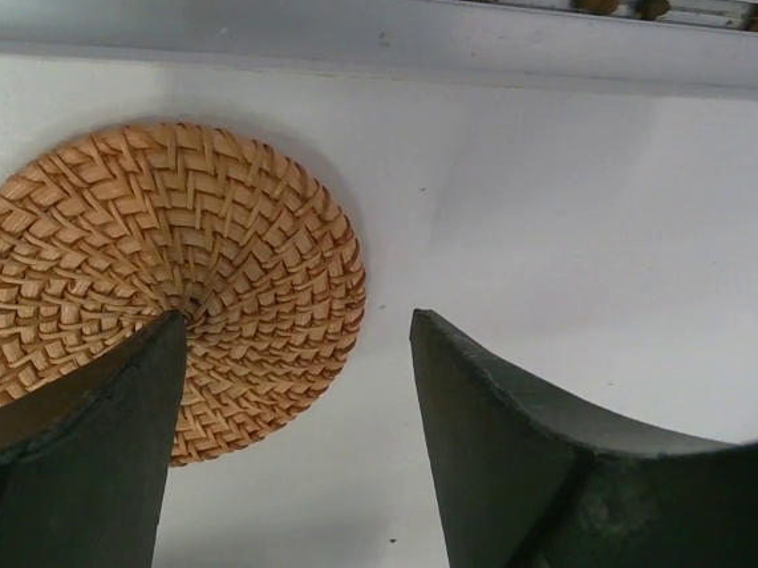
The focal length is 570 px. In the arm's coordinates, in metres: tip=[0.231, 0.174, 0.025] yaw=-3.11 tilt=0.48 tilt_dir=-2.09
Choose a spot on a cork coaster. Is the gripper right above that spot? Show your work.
Cork coaster: at (158, 218)
Going straight down, the gripper lands at: (289, 302)
Offset right in the picture ≈ -0.032 m
Offset up in the picture ≈ 0.029 m
Picture right, in the arm's axes = (cos(yaw), sin(yaw)) = (cos(-3.11), sin(-3.11)) = (-1.000, -0.032)
Picture up, in the arm's axes = (-sin(yaw), cos(yaw)) = (0.032, -1.000)
Move = offset right × picture right + offset up × picture up = -0.032 × (-1.000, -0.032) + 0.029 × (0.032, -1.000) = (0.033, -0.028) m
Goal = tip + move = (0.231, 0.174) + (0.033, -0.028) = (0.264, 0.146) m
Distance to move = √(0.033² + (-0.028)²) = 0.043 m
Lined up (within 0.02 m)? 0.043 ≥ 0.02, so no
